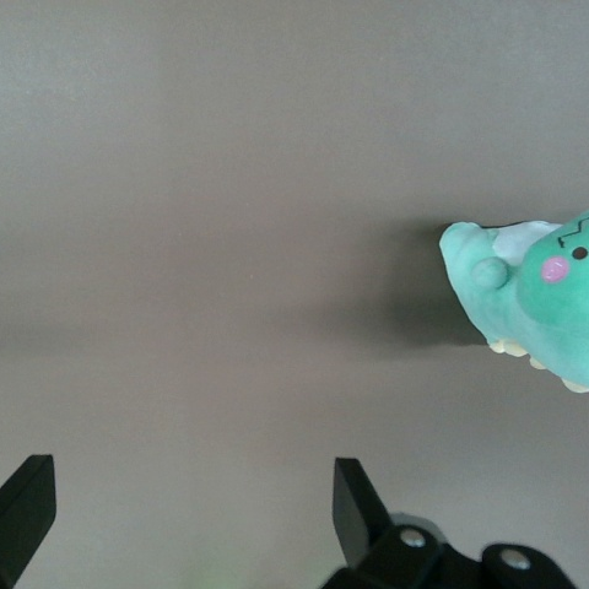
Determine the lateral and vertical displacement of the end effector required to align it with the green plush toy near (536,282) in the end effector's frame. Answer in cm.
right by 22.2, up by 5.0
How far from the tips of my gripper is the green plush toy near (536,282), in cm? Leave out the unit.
27.9
